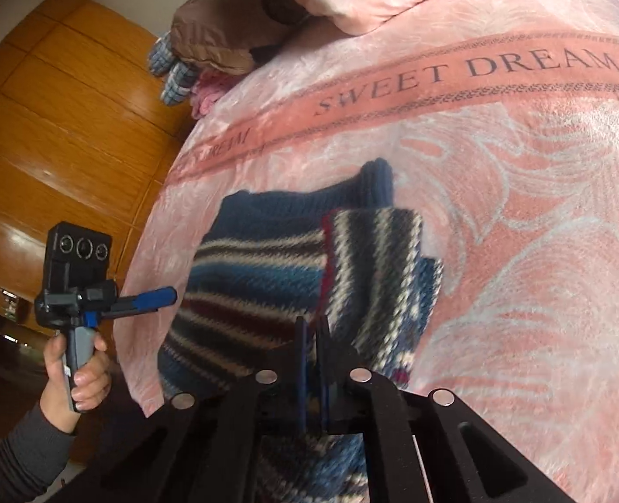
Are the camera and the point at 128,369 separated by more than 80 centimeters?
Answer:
no
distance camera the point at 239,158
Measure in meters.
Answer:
Its depth is about 0.433 meters.
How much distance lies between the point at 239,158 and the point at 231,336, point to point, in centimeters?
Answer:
Best guess: 34.2 centimeters.
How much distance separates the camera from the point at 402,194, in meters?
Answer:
Estimated at 0.201 meters.
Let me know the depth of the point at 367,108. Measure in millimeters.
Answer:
269 millimeters from the camera.
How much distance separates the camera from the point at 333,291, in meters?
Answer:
It's roughly 0.147 meters from the lens.
